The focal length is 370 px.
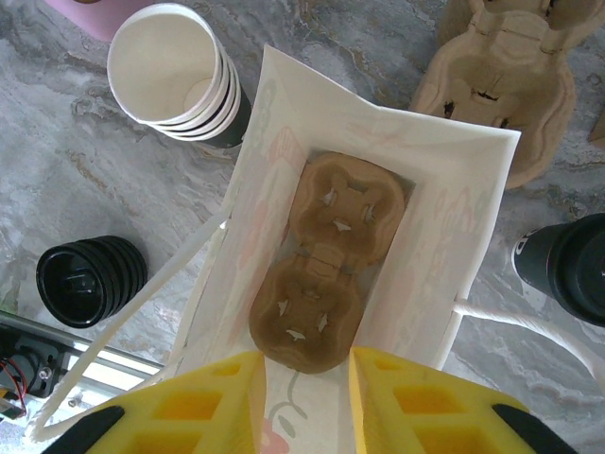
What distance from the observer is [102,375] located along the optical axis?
45.5 cm

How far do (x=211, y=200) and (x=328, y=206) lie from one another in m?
0.143

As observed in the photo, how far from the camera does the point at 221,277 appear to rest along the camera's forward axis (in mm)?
193

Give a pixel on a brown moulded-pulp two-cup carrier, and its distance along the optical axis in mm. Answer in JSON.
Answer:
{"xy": [326, 260], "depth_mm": 381}

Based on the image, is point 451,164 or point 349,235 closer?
point 451,164

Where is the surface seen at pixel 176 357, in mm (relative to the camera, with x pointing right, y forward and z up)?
(-59, 169, -60)

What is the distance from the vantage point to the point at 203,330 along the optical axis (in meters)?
0.195

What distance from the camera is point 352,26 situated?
0.411m

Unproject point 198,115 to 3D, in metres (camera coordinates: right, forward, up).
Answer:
(-0.081, 0.283, 0.086)

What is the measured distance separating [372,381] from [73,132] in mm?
507

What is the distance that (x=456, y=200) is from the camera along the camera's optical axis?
20.7 cm

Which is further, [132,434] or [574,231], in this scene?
[574,231]

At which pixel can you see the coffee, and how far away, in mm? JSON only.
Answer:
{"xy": [567, 270], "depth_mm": 280}

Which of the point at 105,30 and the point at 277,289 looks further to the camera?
the point at 105,30

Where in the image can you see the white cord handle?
(529, 326)

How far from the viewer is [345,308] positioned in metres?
0.376

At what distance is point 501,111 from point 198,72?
0.280 metres

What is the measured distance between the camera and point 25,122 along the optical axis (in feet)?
1.515

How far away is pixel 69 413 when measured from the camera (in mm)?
459

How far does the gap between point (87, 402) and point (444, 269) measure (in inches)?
18.89
